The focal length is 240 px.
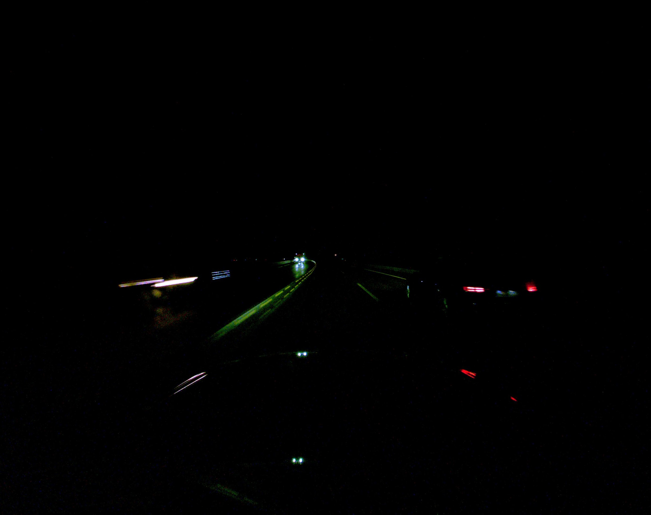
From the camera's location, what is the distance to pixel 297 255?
75.1m

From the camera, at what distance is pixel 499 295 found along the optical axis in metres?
4.24

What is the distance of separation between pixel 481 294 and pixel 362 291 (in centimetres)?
661

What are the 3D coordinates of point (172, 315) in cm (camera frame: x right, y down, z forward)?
(-439, 163, 676)

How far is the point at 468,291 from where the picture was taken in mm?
5014

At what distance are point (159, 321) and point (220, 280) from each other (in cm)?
623

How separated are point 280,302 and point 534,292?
6.39 meters

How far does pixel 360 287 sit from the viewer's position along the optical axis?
12705 mm

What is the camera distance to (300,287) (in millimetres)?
12784

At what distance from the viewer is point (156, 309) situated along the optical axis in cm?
761

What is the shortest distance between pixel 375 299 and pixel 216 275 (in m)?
7.67

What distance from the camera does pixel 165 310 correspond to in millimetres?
7470

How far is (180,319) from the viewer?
20.7 ft

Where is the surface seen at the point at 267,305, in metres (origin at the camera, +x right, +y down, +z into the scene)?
(-1.63, 1.29, 6.39)

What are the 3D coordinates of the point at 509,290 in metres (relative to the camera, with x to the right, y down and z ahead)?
(3.13, 0.60, 4.26)

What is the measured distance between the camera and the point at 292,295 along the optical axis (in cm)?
1001
